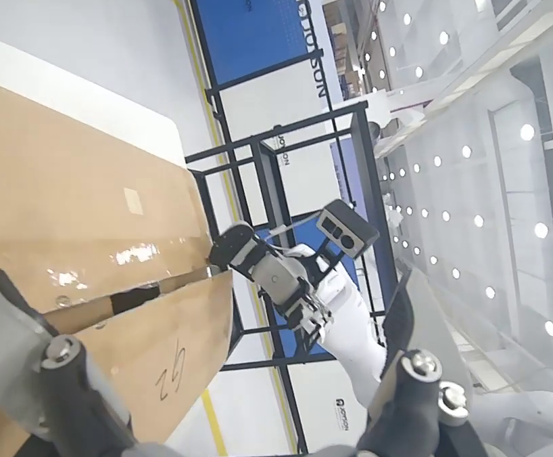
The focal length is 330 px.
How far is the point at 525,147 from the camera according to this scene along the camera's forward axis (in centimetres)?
484.6

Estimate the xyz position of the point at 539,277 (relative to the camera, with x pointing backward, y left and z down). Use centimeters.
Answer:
(-495.1, -391.9, 73.0)

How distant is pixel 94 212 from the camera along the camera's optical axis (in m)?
0.184

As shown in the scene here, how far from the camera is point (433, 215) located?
18.972 feet

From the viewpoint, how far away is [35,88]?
1.240ft

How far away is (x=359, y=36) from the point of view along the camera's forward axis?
5354mm

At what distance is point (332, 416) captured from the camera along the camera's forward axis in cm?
332.5

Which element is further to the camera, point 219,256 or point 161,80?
point 161,80

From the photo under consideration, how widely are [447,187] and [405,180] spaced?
26.04 inches

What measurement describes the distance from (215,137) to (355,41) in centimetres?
349.7

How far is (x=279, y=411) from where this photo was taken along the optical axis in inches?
124.74

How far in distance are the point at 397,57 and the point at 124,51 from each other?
492.9 cm

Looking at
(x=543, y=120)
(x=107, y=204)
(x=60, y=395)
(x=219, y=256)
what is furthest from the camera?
(x=543, y=120)

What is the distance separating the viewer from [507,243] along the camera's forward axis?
5.121 meters

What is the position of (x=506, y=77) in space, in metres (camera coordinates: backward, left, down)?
(-4.870, -3.249, -2.127)

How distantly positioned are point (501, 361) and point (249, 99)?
5.053 metres

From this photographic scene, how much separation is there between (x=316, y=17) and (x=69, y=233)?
138.76 inches

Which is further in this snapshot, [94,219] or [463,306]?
[463,306]

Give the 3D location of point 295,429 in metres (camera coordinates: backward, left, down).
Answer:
(-3.328, -0.220, 2.173)

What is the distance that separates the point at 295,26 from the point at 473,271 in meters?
4.732

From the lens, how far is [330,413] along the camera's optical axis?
3.323 metres

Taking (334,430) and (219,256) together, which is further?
(334,430)

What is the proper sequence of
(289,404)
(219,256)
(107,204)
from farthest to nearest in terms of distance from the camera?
1. (289,404)
2. (219,256)
3. (107,204)
